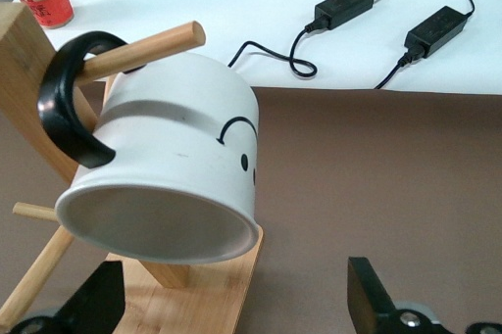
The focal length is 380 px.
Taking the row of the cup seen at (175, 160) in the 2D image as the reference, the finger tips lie below it.
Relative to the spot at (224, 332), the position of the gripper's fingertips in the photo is higher.
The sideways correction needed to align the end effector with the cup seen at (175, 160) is 2.5 centimeters to the left.
